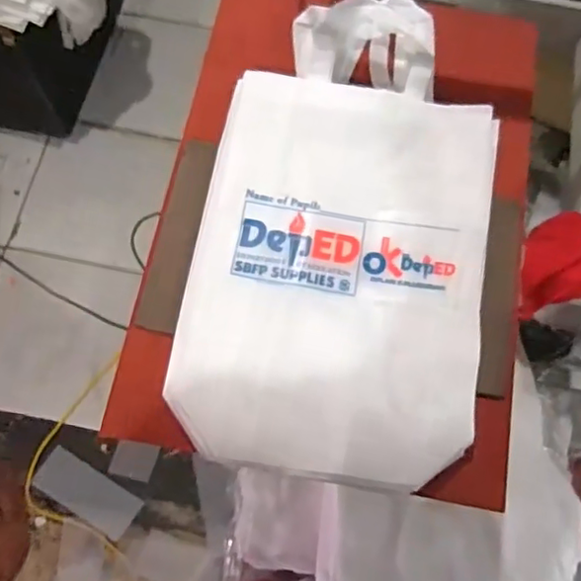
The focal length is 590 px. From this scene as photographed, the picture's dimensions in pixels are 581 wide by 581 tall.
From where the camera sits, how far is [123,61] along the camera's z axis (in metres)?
1.709

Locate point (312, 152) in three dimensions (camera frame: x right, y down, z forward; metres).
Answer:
(0.024, -0.151, 0.644)

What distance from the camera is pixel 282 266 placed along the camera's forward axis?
61.2 centimetres

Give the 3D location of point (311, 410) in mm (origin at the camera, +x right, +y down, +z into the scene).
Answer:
(20, 113, 550)

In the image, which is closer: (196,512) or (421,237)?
(421,237)

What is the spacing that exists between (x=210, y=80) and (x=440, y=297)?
1.218ft

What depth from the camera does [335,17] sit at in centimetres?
72.4

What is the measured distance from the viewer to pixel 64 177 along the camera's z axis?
1.612m

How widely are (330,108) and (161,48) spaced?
4.160ft

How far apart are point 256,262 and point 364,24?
1.135 feet

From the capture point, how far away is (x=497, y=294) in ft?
2.074

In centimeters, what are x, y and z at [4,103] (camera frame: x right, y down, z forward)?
(-76.6, -50.1, 157.0)

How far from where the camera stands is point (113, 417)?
589mm

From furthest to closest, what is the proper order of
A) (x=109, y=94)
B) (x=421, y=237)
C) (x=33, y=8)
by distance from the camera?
(x=109, y=94), (x=33, y=8), (x=421, y=237)

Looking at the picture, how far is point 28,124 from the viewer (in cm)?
160.5

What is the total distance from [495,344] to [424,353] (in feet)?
0.296

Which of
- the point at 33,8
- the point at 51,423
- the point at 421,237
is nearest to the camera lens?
the point at 421,237

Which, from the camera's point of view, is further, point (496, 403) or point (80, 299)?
point (80, 299)

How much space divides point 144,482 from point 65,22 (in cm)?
105.3

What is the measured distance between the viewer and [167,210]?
0.655m

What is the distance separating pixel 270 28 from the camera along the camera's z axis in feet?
2.415

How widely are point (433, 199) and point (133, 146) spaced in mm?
1231
